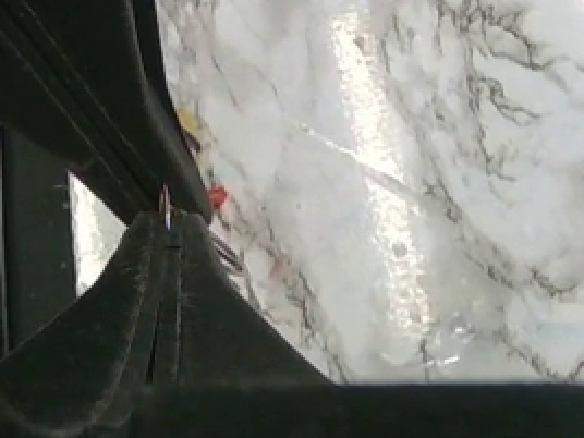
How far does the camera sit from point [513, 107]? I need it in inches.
15.7 inches

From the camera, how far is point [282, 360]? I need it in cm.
8.7 centimetres

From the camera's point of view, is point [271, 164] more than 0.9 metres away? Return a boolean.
false

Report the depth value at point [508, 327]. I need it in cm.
37.9 centimetres

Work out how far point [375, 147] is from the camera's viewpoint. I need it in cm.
39.7 centimetres

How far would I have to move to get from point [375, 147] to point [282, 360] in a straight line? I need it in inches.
12.4 inches

